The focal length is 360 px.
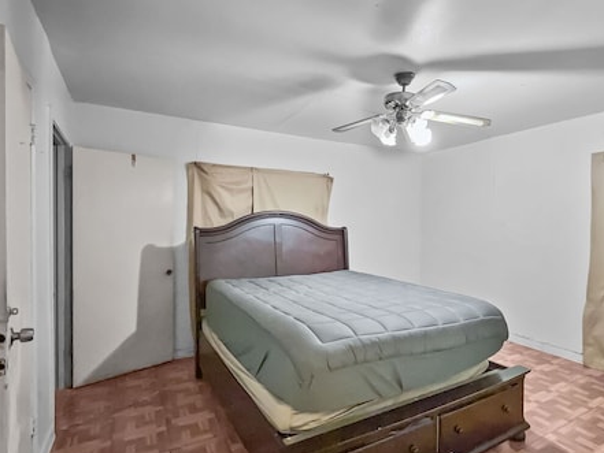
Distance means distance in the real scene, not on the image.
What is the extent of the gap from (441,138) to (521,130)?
86 centimetres

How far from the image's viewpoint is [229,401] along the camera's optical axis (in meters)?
2.38

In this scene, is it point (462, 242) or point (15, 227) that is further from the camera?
point (462, 242)

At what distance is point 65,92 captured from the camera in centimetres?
300

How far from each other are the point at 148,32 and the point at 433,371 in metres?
2.38

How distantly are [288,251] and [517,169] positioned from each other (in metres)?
2.65

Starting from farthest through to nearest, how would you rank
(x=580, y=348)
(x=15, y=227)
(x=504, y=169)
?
(x=504, y=169) > (x=580, y=348) > (x=15, y=227)

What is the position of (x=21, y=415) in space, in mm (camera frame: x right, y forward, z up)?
(-1032, 1532, -713)

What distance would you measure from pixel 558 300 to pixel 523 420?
5.68 ft

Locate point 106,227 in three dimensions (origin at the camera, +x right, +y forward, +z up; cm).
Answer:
(-161, 335, -1)

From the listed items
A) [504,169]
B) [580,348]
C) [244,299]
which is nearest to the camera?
[244,299]

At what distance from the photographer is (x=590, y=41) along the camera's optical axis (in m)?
1.78

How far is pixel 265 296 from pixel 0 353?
1549 mm

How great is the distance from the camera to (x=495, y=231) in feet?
12.9

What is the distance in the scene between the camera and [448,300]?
2251 millimetres

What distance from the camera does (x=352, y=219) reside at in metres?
4.66

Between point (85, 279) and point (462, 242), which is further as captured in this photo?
point (462, 242)

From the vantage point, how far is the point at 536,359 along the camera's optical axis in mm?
3216

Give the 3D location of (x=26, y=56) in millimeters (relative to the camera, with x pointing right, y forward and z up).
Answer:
(-1209, 1845, 763)

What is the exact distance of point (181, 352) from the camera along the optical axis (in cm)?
378

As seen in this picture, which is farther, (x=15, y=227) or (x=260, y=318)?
(x=260, y=318)

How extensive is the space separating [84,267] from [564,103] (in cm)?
422

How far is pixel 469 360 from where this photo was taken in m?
1.91
